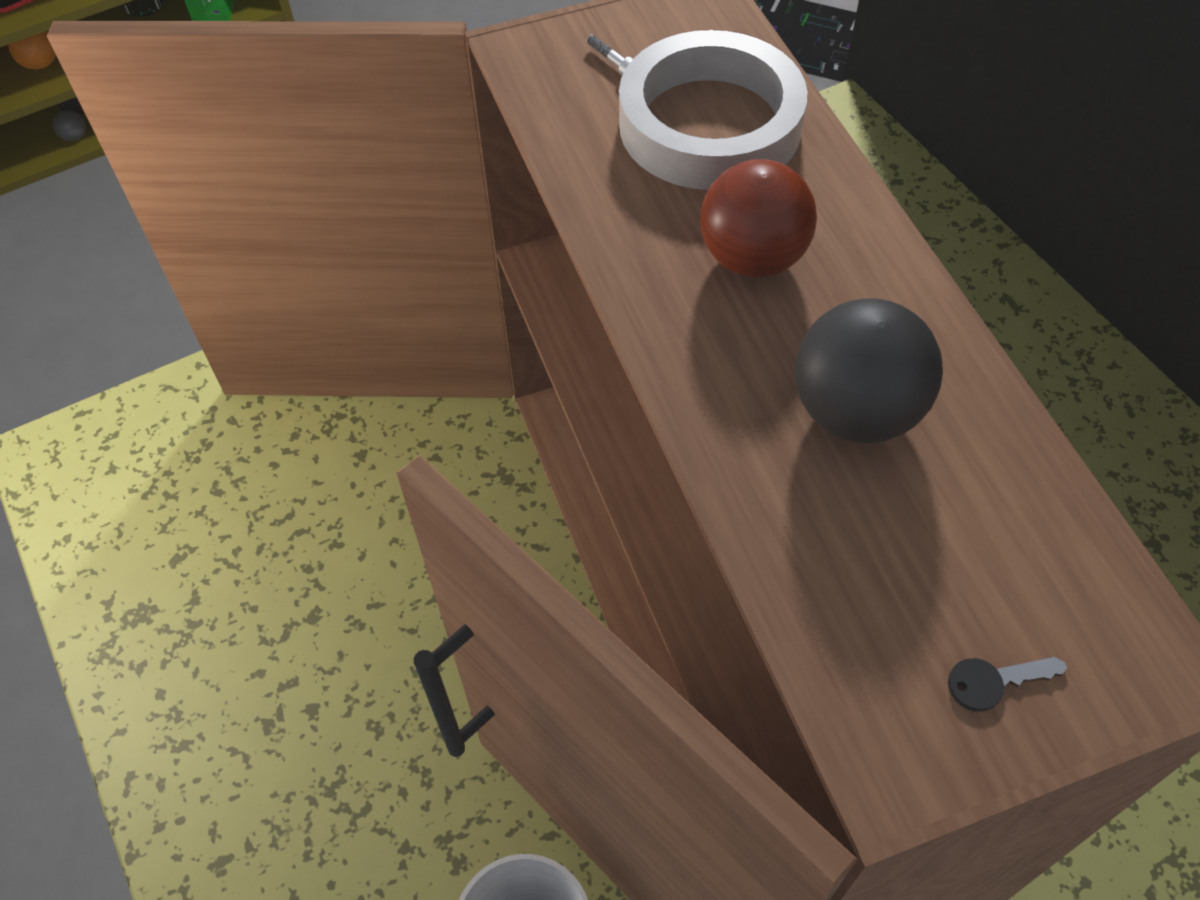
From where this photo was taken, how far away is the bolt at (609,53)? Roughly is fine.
around 67 centimetres
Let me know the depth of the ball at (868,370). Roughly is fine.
around 48 centimetres
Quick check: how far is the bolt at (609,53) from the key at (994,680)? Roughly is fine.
around 41 centimetres
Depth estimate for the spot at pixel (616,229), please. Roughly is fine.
around 60 centimetres
